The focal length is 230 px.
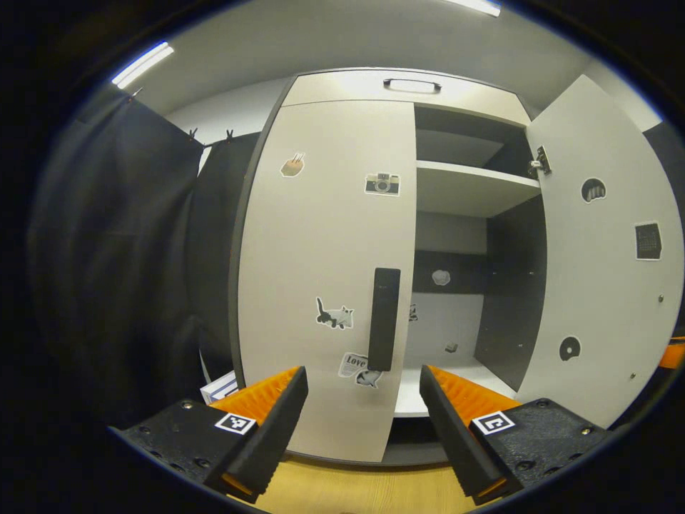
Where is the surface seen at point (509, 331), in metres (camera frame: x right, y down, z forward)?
(0.356, 0.184, 0.370)

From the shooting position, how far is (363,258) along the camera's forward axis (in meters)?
0.300

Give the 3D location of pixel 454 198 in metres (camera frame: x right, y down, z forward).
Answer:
(0.225, -0.139, 0.412)

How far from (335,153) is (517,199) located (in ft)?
1.168

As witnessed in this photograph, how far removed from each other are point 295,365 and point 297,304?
0.110 metres

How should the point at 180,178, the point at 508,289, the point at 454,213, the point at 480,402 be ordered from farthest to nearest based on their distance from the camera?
the point at 180,178 > the point at 454,213 > the point at 508,289 > the point at 480,402

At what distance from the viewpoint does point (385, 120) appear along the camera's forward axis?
31.6 cm

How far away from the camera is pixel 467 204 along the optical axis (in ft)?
1.425

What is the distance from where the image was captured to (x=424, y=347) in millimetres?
568

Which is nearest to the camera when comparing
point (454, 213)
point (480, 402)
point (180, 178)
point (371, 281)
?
point (480, 402)

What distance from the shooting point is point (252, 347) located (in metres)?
0.317

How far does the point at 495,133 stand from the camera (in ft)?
1.067

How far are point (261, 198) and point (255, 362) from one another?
29.6 centimetres

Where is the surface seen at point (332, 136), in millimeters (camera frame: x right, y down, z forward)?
(-22, -223, 326)

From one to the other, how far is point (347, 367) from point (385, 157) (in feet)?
1.164

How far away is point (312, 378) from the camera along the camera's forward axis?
0.987ft

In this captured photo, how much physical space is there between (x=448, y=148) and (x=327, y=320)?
487 mm

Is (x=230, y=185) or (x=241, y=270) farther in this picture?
(x=230, y=185)

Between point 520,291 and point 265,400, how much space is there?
47.5 cm

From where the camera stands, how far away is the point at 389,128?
0.312 m

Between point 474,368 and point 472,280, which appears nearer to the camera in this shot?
point 474,368

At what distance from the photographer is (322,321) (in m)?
0.303

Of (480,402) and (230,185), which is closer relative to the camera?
(480,402)
